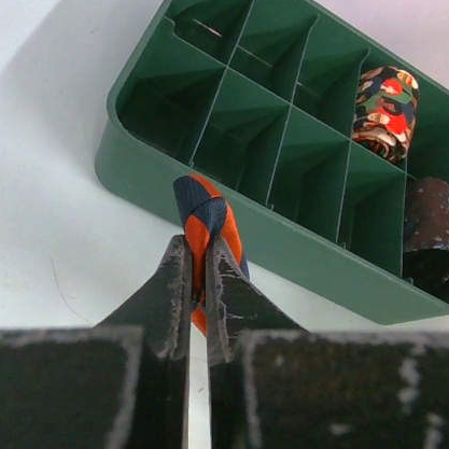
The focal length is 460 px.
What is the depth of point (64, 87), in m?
0.37
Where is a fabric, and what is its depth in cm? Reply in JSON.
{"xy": [388, 85], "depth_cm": 39.5}
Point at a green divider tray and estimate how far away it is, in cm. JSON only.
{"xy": [235, 88], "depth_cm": 36.4}
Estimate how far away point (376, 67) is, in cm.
43.8
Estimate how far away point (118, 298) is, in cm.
31.2
